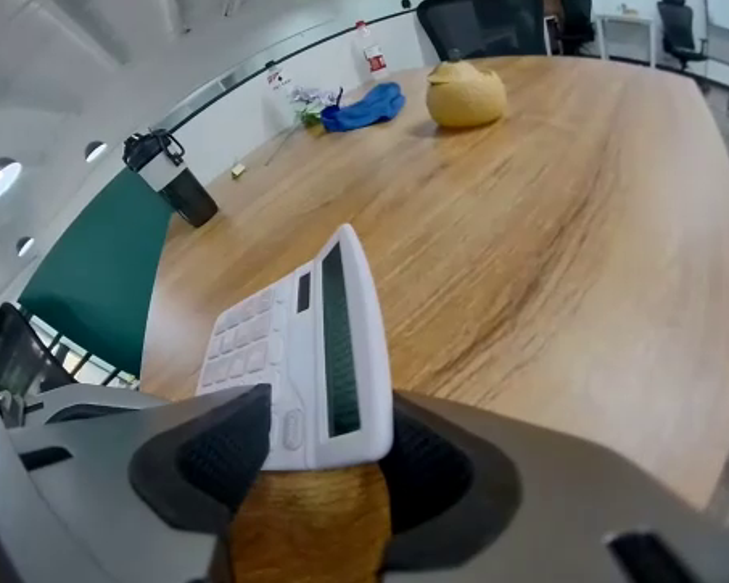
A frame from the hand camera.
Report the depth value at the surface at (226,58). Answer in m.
The surface at (226,58) sits 3.103 m from the camera.
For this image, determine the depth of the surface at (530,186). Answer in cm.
In this image, the depth of the surface at (530,186) is roughly 16.7 cm.
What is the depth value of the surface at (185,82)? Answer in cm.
The surface at (185,82) has a depth from the camera of 293.9 cm.
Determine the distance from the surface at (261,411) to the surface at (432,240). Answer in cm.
The straight-line distance between the surface at (261,411) and the surface at (432,240) is 14.8 cm.
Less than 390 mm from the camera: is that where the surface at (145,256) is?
Nope.
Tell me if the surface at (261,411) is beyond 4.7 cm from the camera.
Yep.
